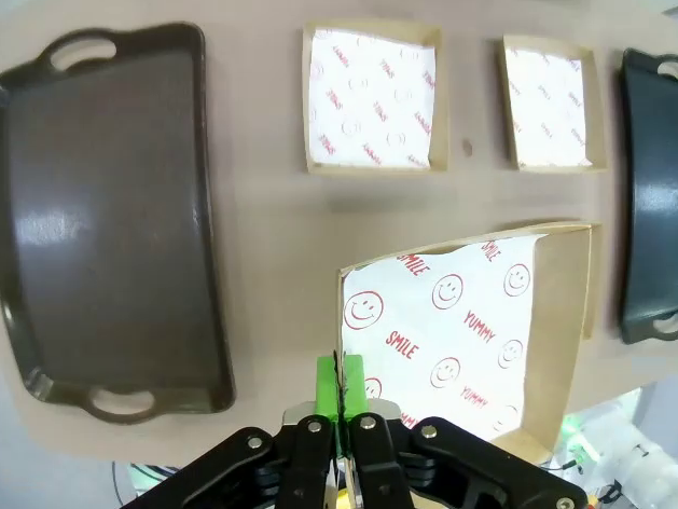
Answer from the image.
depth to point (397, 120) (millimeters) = 362
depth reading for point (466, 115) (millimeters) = 368
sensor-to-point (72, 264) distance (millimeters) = 353
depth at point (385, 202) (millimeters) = 377
